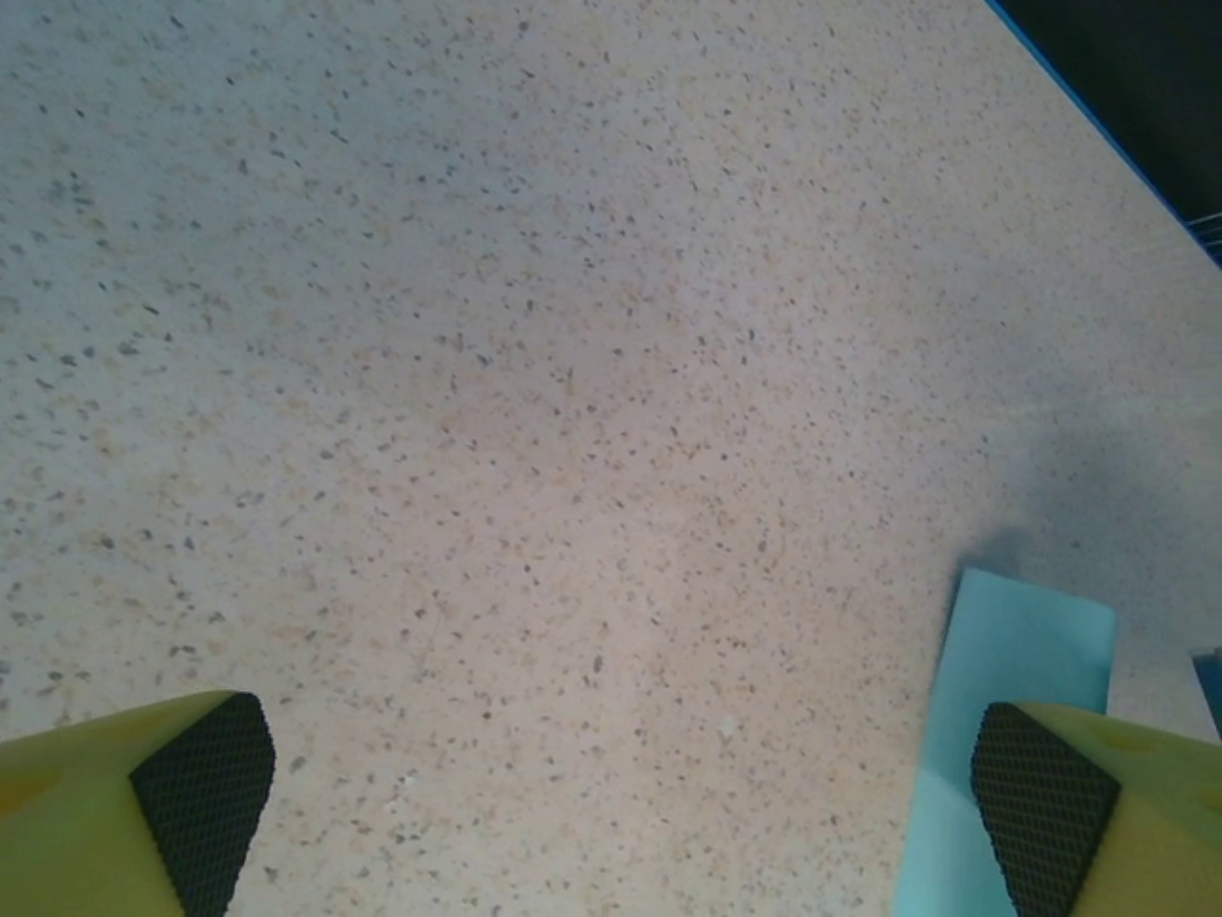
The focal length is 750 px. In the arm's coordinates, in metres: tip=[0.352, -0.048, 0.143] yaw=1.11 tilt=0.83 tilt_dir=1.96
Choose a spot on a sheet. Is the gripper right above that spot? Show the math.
Sheet: at (1012, 660)
Spot straight below the gripper: (338, 630)
Error right in the picture ≈ 0.290 m
Error up in the picture ≈ -0.029 m
Picture right, in the arm's axes = (cos(yaw), sin(yaw)) = (cos(1.11), sin(1.11)) = (0.445, 0.896)
Picture up, in the arm's axes = (-sin(yaw), cos(yaw)) = (-0.896, 0.445)
Move = error right * picture right + error up * picture up = 0.290 * (0.445, 0.896) + (-0.029) * (-0.896, 0.445) = (0.155, 0.247) m
Target = tip + move = (0.352, -0.048) + (0.155, 0.247) = (0.507, 0.199) m
Distance to move = sqrt(0.155^2 + 0.247^2) = 0.292 m
Lined up (within 0.02 m)? 0.292 >= 0.02, so no
